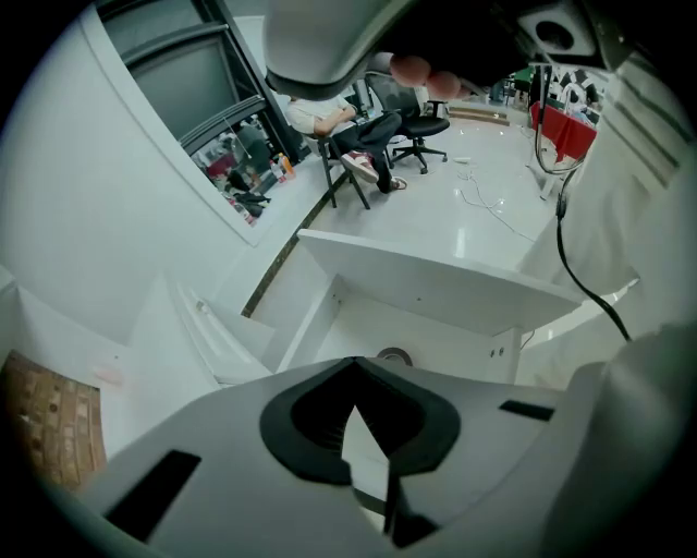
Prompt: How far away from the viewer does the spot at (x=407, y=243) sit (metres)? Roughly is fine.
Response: Approximately 1.07 m.

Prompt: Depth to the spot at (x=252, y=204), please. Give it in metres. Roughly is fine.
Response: Approximately 1.02 m.

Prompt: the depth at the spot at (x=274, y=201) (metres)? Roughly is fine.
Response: Approximately 1.14 m.

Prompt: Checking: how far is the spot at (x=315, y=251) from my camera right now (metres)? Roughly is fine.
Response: Approximately 0.26 m.

